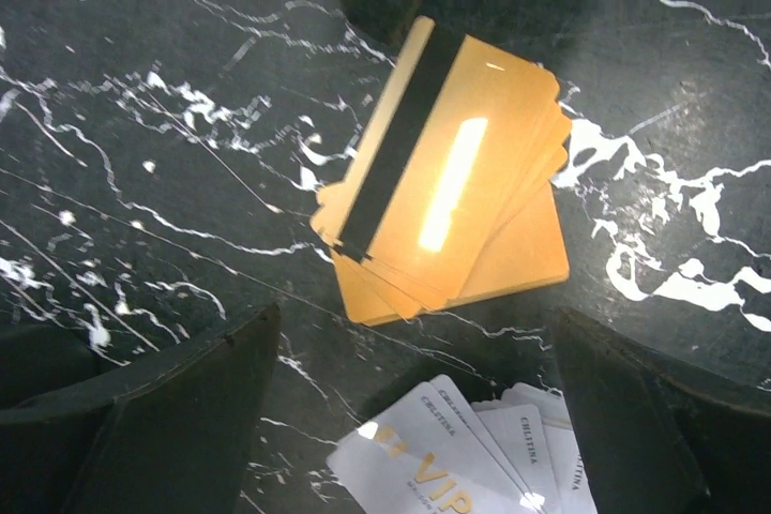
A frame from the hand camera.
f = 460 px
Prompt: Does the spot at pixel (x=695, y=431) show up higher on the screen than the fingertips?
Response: No.

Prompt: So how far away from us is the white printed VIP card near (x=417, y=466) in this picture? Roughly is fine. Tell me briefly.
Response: Roughly 18 cm from the viewpoint.

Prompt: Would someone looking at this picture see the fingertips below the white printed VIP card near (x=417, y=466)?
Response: No.

